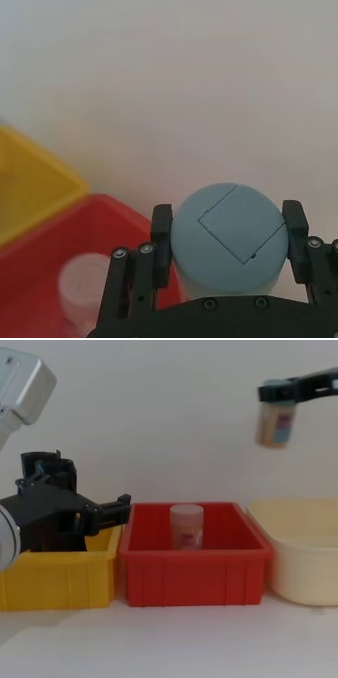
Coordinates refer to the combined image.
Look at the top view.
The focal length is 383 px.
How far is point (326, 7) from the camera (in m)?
0.276
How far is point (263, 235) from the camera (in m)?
0.151
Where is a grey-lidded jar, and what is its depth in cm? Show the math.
Location: (226, 233)
Endpoints: (171, 240), (287, 237)
Size in the image = √((287 − 171)² + (240 − 237)²) = 116 px
Actual size ≈ 4.6 cm
Depth = focal length × actual size ÷ size in the image = 383 × 4.6 ÷ 116 = 15.2 cm
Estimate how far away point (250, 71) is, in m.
0.332
